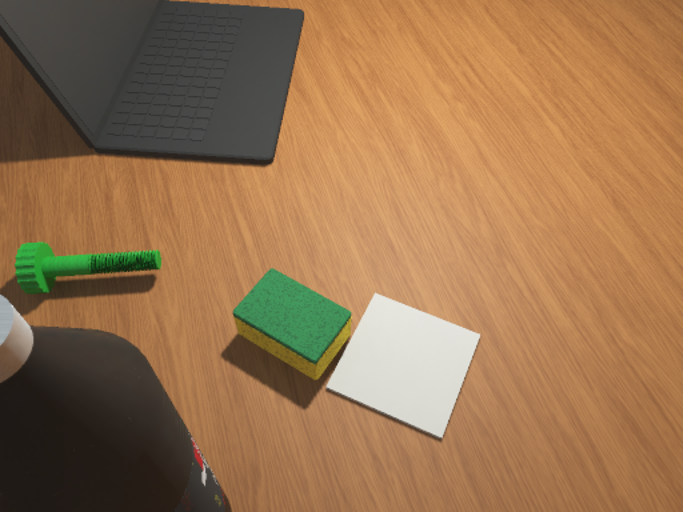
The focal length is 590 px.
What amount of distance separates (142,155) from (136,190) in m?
0.051

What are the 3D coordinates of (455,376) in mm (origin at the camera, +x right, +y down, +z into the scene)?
(102, 108, 523)

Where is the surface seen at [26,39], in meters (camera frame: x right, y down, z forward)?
(-0.309, -0.212, 0.591)

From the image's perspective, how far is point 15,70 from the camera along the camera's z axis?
2.559 ft

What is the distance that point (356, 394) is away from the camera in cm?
51.3

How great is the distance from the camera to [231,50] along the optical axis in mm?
789

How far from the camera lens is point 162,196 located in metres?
0.652

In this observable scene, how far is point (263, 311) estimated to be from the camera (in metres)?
0.521

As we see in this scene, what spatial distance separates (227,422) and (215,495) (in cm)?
11.4

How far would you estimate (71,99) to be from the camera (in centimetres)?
64.8

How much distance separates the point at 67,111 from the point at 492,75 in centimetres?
52.1

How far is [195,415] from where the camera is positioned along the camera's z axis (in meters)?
0.506

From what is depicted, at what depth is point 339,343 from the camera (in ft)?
1.740
